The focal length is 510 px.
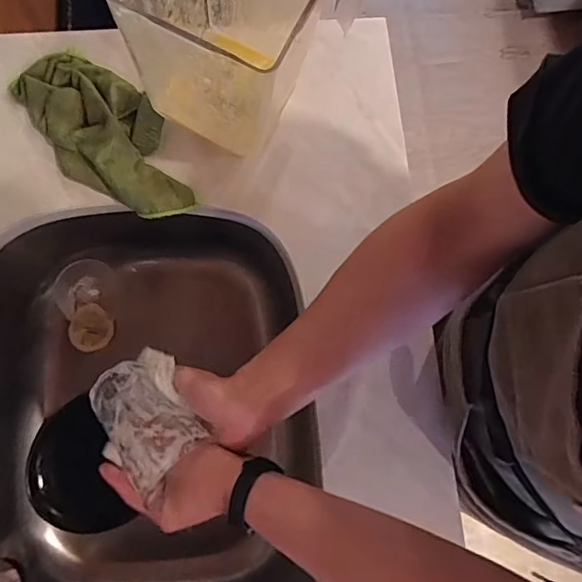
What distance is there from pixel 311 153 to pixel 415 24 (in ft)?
4.23

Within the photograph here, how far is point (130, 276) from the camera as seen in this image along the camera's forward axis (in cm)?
73.5

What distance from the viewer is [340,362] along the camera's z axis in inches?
18.13

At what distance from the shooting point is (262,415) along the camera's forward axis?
49.0 centimetres

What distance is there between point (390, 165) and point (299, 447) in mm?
424

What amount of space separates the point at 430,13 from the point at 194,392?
1564mm

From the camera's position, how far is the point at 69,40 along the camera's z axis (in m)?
0.53

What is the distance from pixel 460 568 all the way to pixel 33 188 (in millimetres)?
502

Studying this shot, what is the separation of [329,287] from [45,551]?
516mm

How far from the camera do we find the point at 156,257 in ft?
2.36

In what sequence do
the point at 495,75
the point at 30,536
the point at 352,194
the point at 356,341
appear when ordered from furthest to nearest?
the point at 495,75 > the point at 30,536 > the point at 352,194 > the point at 356,341

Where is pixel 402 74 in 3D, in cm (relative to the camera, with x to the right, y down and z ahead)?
(34.0, -66.6, 152.9)

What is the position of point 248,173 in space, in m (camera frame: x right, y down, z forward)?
(-0.048, -0.131, 0.553)

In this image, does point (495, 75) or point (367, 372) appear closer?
point (367, 372)

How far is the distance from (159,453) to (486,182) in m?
0.35

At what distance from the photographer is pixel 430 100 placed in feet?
5.04

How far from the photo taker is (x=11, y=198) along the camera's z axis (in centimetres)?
50.9

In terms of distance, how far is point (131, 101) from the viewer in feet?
1.71

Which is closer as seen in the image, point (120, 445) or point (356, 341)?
point (356, 341)

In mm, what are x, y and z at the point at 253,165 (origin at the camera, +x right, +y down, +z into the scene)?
(-42, -141, 554)

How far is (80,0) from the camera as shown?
0.96 meters

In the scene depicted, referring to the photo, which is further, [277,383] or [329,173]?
[329,173]

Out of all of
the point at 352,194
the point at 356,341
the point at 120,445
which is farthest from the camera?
the point at 352,194
